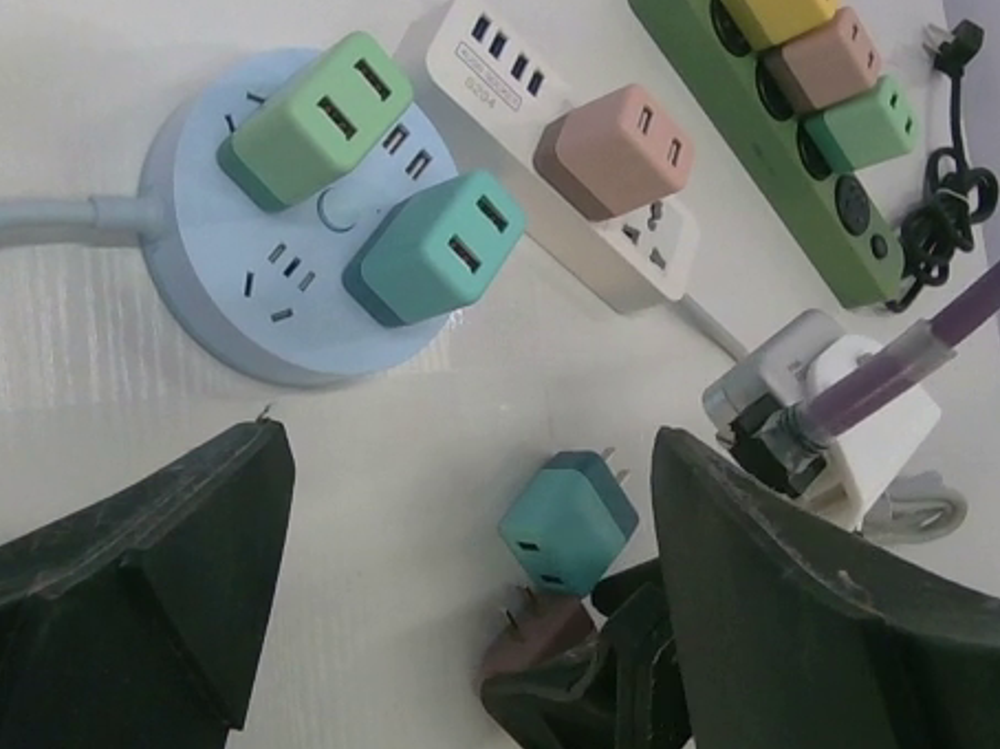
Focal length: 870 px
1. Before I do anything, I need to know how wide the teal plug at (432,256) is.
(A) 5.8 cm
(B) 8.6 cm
A
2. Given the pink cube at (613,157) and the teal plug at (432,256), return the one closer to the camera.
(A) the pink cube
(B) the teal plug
B
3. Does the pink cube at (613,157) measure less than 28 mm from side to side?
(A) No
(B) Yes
A
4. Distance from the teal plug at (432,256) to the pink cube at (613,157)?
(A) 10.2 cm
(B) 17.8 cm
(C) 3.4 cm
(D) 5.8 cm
A
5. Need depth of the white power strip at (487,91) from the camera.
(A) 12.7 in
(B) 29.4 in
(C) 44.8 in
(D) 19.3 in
A
